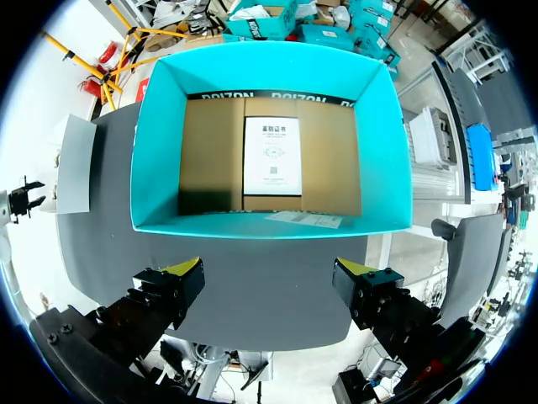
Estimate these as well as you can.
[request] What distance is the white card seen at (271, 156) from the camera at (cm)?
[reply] 34.7 cm
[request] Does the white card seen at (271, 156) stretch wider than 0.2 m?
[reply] no
